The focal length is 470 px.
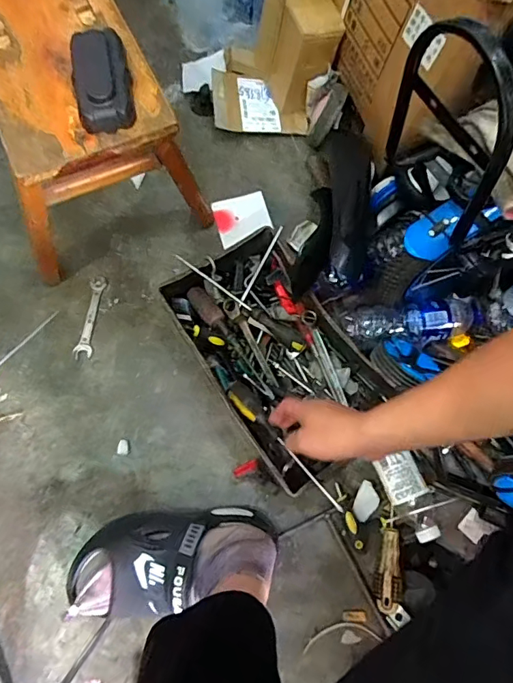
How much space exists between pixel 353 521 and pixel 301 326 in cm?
29.8

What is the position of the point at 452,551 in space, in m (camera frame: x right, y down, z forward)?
(0.292, 0.314, 0.705)

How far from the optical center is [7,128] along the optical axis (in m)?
0.435

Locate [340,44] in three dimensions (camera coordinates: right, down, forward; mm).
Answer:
(146, -516, 822)

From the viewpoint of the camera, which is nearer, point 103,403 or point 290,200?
point 103,403

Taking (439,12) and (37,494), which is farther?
(37,494)

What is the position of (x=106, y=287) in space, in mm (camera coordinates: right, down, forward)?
(-256, -91, 807)

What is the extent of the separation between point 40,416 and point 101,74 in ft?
1.683

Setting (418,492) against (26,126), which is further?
(418,492)

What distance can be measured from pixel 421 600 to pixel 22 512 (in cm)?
58.1

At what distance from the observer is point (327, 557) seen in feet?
2.281

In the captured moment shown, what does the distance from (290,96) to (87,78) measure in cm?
56.3

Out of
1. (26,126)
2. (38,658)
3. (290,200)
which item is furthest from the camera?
(290,200)

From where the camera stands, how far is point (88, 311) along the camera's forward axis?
2.605ft

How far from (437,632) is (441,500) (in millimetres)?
485

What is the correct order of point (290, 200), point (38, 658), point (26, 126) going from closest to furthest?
point (26, 126) → point (38, 658) → point (290, 200)

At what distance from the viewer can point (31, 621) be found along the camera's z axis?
0.649 metres

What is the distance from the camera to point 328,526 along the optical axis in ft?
2.318

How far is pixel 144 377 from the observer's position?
0.765m

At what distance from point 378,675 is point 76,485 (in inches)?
21.45

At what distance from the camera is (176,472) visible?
2.372 feet

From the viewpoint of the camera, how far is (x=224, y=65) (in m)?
0.933

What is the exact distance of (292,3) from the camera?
77.5 cm
